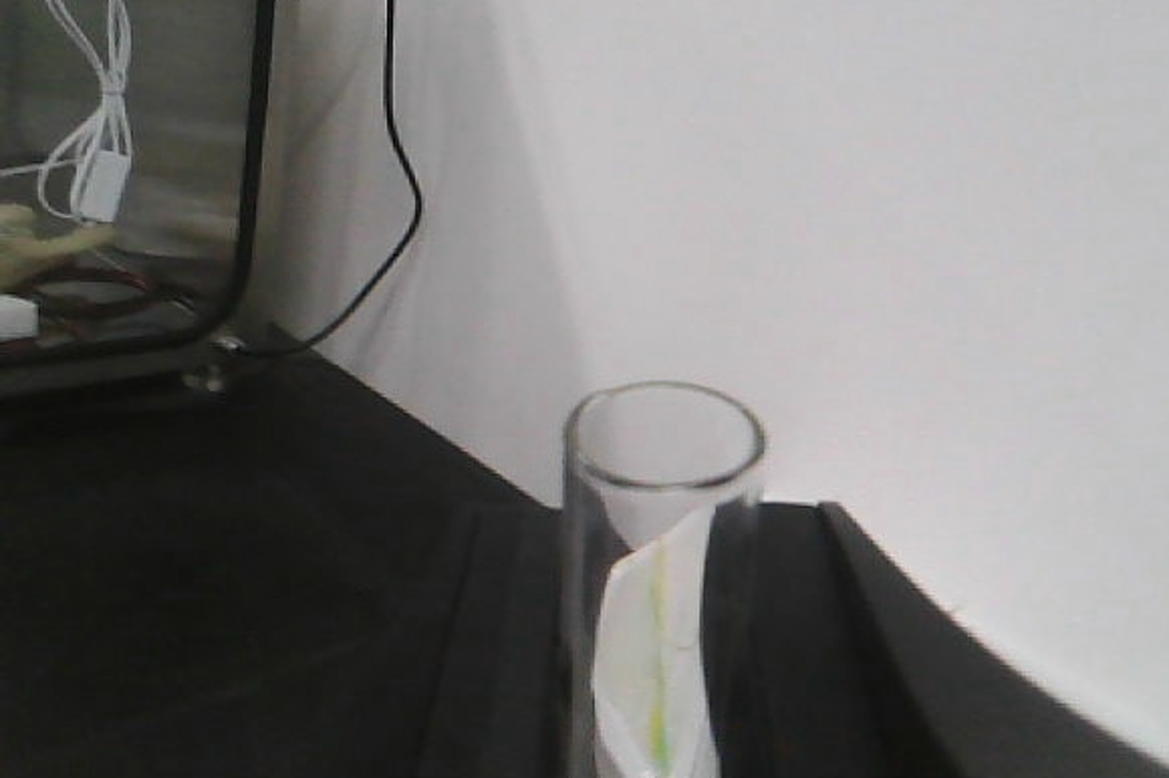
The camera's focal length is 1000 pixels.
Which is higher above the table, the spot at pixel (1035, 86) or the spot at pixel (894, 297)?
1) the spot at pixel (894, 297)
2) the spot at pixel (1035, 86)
2)
